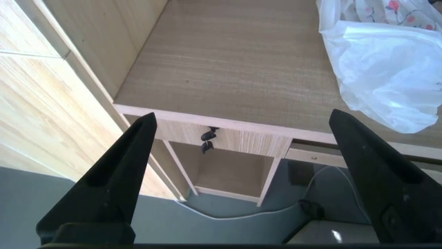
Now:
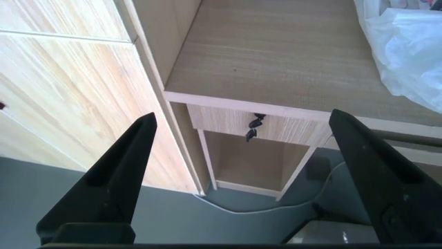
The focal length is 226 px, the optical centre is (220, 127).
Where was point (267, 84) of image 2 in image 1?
[219, 96]
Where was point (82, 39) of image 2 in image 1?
[12, 53]
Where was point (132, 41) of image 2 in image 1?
[62, 57]
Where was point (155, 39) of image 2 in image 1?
[94, 52]
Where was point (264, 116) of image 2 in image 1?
[217, 129]
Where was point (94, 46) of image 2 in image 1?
[27, 61]
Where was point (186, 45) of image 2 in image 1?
[142, 55]
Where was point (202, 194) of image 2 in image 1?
[182, 199]
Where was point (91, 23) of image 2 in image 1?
[15, 39]
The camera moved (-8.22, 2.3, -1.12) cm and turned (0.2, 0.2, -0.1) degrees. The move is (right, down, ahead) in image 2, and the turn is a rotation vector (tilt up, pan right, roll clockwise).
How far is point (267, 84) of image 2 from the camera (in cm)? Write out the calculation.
In image 1: (219, 96)
Lens distortion: small
Corrected for the turn = (219, 96) rotated by (-0.2, -0.2, 0.1) degrees = (218, 97)
Disparity in x = 218 - 267 = -49 px
Pixels from centre = 218 - 220 = -2 px
Depth = (focal length × move right - pixels from centre × move ahead) / disparity = (226 × (-8.22) - (-2) × (-1.12)) / (-49) = (-1857.72 - 2.24) / (-49) = -1859.96 / (-49) = 38.0 cm
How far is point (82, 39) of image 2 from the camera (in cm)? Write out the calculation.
In image 1: (12, 53)
Lens distortion: small
Corrected for the turn = (12, 53) rotated by (-0.2, -0.2, 0.1) degrees = (11, 53)
Disparity in x = 11 - 82 = -71 px
Pixels from centre = 11 - 220 = -209 px
Depth = (focal length × move right - pixels from centre × move ahead) / disparity = (226 × (-8.22) - (-209) × (-1.12)) / (-71) = (-1857.72 - 234.08) / (-71) = -2091.8 / (-71) = 29.5 cm
